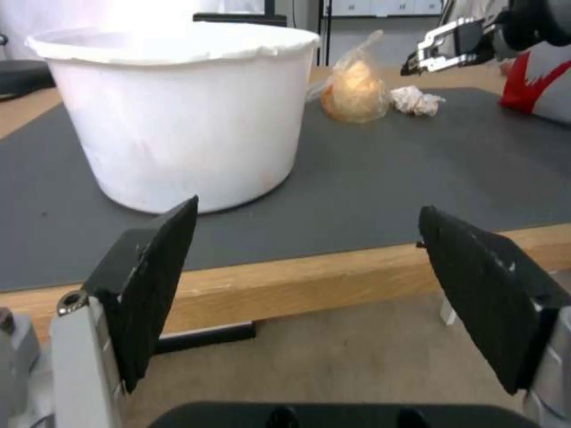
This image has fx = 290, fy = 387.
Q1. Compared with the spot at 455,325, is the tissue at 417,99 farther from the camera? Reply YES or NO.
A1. NO.

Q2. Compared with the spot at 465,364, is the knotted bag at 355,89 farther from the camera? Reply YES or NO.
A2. NO.

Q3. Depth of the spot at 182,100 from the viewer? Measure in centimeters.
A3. Around 17.2 cm.

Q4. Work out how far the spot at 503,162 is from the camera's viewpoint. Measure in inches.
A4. Around 12.3 in.

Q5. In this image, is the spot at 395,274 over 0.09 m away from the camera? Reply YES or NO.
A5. YES.

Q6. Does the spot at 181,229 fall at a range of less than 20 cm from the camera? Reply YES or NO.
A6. YES.

